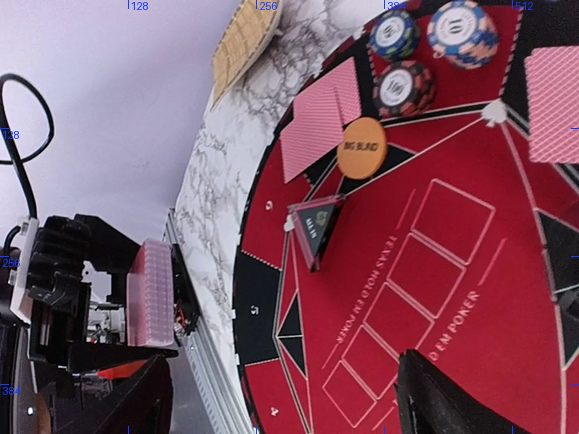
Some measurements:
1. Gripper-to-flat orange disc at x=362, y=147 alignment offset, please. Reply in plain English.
6.0cm right and 3.4cm up.
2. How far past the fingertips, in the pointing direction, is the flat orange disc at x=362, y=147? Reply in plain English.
16.3cm forward.
